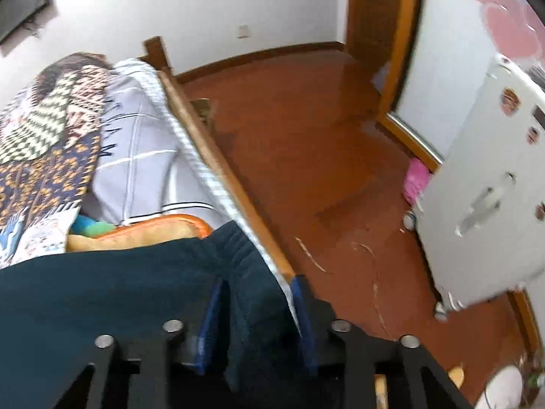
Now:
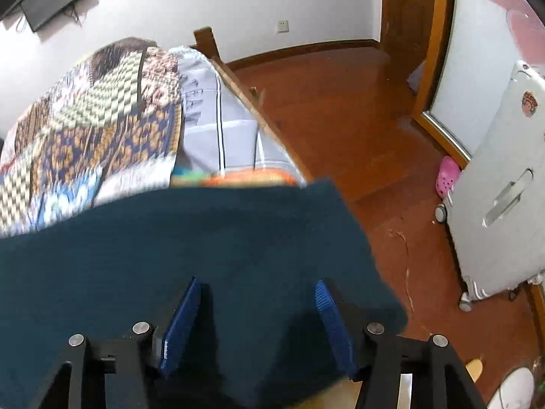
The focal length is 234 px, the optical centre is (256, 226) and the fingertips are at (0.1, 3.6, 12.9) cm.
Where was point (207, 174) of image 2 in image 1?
[112, 225]
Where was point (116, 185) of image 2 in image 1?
[30, 239]
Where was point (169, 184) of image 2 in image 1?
[65, 244]
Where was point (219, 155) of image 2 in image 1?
[126, 199]
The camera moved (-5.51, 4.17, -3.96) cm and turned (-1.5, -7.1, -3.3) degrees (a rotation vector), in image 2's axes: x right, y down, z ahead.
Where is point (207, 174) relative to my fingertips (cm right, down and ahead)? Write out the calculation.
In image 1: (112, 225)
Lens distortion: too large to triangulate
Estimated depth ≈ 23.3 cm
Right of the camera ≈ -5.0 cm
Down from the camera ≈ -5.3 cm
From the fingertips = (right, down, depth) - fingertips = (-5.0, -5.3, 23.3) - (0.1, 3.6, 12.9) = (-5.1, -8.9, 10.4) cm
Would the fingertips close on that exact spot? no
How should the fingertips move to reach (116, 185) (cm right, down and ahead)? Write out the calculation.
In image 1: (30, 239)
Lens distortion: too large to triangulate
Estimated depth ≈ 21.8 cm
Right of the camera ≈ -15.2 cm
Down from the camera ≈ -4.3 cm
From the fingertips = (right, down, depth) - fingertips = (-15.2, -4.3, 21.8) - (0.1, 3.6, 12.9) = (-15.3, -7.9, 8.9) cm
Would the fingertips close on that exact spot? no
